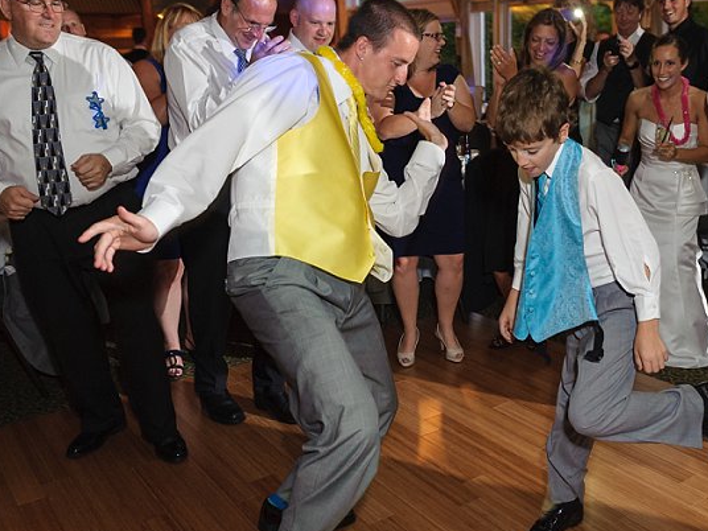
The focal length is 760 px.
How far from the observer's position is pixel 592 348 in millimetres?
2107

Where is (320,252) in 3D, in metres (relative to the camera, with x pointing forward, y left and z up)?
(1.93, 0.08, 0.03)

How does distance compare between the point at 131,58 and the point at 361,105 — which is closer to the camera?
the point at 361,105

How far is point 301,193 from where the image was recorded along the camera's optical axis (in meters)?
1.91

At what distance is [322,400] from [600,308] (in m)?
0.87

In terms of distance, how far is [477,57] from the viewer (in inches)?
407

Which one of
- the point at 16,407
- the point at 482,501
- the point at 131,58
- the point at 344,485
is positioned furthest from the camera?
the point at 131,58

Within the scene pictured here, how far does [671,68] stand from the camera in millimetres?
3317

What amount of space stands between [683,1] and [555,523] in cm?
284

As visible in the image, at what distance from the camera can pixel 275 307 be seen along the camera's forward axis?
188cm

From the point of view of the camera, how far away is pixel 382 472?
9.12 ft

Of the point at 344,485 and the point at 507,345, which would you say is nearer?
the point at 344,485

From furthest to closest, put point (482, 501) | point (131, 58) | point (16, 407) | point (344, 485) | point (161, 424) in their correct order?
1. point (131, 58)
2. point (16, 407)
3. point (161, 424)
4. point (482, 501)
5. point (344, 485)

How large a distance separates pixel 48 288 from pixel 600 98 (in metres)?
3.43

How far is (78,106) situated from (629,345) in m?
2.05

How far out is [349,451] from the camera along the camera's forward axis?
5.84ft

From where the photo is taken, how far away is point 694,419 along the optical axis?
7.15 ft

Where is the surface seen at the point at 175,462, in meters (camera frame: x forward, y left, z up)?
(2.99, 0.68, -0.75)

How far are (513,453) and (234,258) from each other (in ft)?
4.86

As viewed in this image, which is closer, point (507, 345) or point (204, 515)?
point (204, 515)

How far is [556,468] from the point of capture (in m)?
2.28

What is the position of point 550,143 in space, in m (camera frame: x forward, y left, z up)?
(2.09, -0.55, 0.35)

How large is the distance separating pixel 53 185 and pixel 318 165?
1261 millimetres
